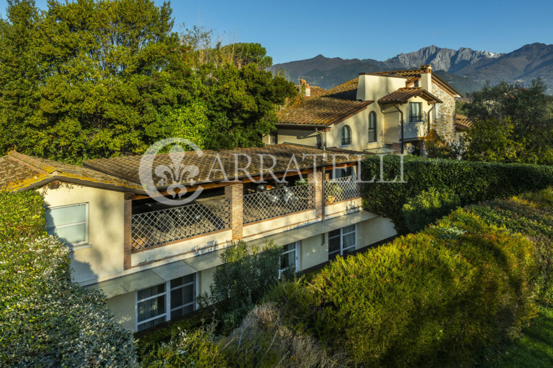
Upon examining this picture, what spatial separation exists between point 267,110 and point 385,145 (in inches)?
355

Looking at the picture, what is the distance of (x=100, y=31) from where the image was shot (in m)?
18.5

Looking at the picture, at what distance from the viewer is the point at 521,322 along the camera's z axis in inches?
274

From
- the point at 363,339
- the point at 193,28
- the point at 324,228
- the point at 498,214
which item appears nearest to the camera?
the point at 363,339

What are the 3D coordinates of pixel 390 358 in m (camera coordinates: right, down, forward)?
(1.76, 2.70, 5.26)

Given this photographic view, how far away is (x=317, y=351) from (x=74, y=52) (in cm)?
1977

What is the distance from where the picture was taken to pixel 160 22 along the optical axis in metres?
20.9

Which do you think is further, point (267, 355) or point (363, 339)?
point (363, 339)

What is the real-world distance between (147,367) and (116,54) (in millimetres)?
18238

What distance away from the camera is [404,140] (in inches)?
889

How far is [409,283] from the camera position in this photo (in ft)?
18.4

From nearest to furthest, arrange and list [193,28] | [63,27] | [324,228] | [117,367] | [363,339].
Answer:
[117,367], [363,339], [324,228], [63,27], [193,28]

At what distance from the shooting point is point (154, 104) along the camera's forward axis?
18188 mm

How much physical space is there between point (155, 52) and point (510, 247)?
18333 millimetres

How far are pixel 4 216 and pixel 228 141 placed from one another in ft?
43.5

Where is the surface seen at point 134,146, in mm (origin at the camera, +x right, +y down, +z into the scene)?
(-7787, -2054, 18547)

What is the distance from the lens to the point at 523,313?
675 centimetres

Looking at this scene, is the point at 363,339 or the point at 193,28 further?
the point at 193,28

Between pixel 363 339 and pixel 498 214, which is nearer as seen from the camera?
pixel 363 339

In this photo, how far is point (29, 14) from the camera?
70.7ft

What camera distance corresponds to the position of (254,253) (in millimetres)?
7570

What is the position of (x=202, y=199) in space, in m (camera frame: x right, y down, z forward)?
(-3.38, 0.71, 15.56)

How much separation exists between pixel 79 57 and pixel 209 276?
13815 mm
